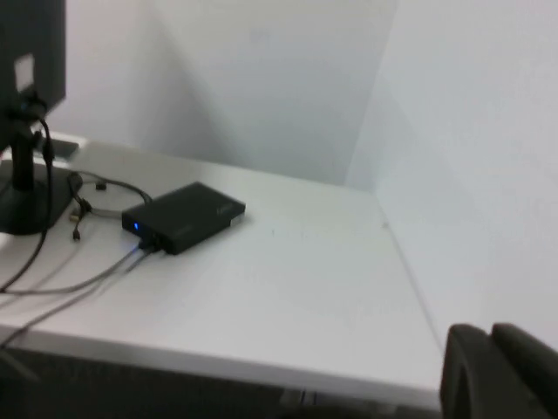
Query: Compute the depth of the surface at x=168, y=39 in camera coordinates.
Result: Around 1152 mm
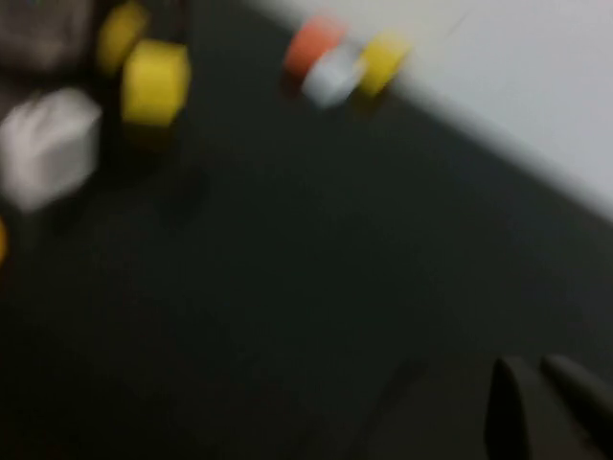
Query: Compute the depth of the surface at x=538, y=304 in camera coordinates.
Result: Around 518 mm
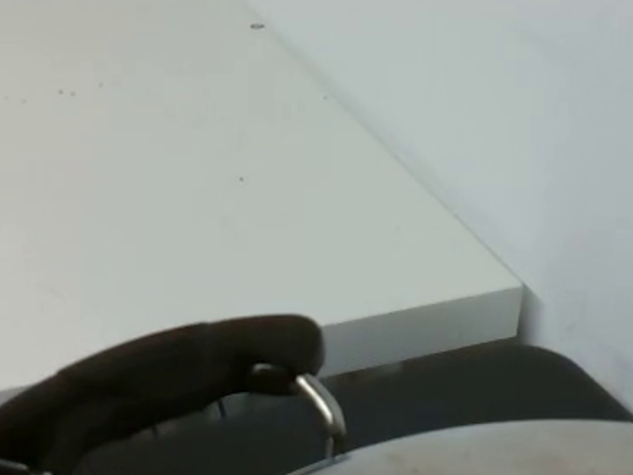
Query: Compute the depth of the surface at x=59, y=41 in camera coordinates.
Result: Around 876 mm
